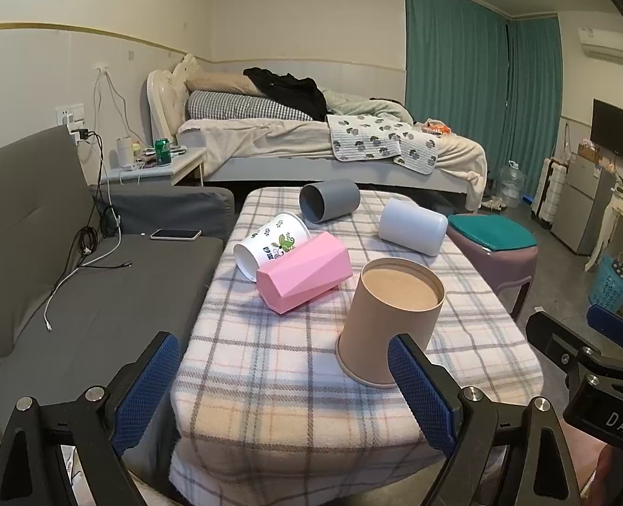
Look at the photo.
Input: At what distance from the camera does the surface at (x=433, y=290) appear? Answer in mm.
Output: 221 mm
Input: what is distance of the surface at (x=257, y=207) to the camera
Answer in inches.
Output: 22.1 in
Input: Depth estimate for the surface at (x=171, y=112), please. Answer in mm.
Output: 1379 mm
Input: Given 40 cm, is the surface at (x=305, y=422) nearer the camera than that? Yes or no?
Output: yes
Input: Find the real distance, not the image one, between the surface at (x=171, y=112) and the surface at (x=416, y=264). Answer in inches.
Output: 66.4 in
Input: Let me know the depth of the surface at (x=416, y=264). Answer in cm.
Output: 24.5 cm
